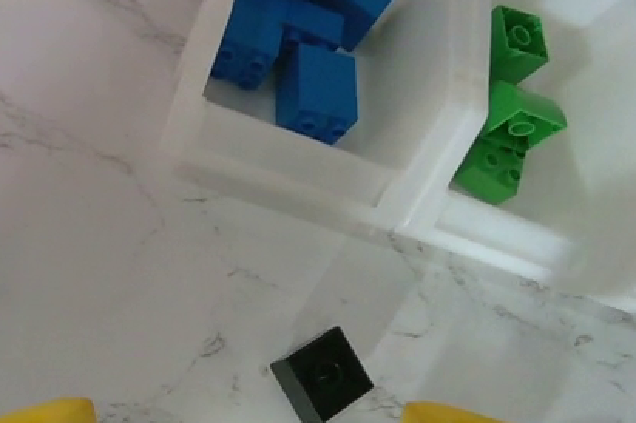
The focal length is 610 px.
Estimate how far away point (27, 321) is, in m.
0.25
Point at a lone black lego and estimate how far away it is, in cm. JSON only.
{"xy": [323, 375], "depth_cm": 26.5}
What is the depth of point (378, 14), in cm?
33.0
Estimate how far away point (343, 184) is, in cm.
27.9
